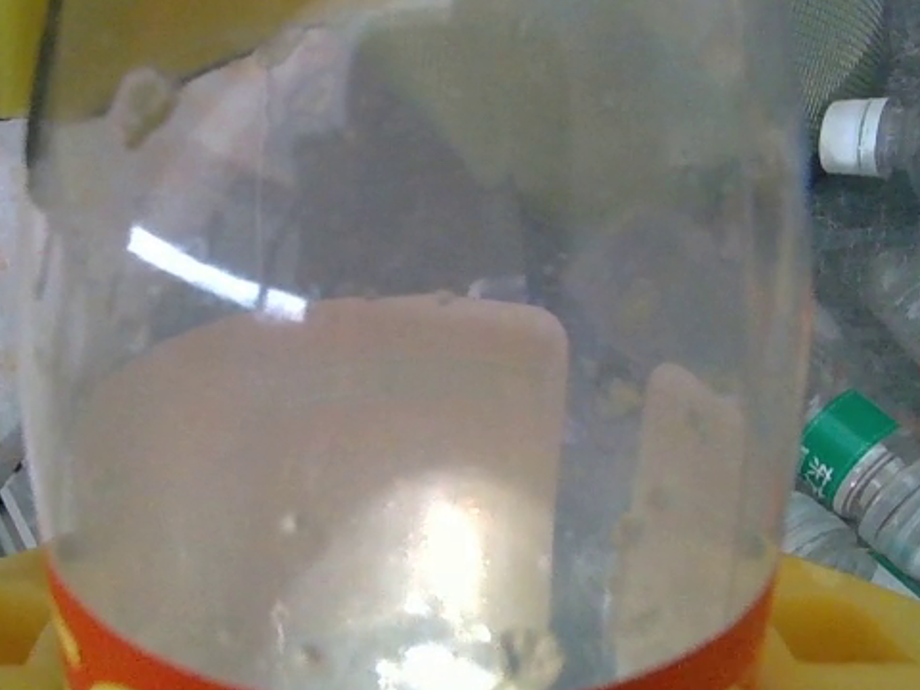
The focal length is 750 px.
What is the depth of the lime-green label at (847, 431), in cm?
24.3
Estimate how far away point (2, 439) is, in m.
0.669
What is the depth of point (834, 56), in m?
0.298
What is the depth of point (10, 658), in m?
0.063
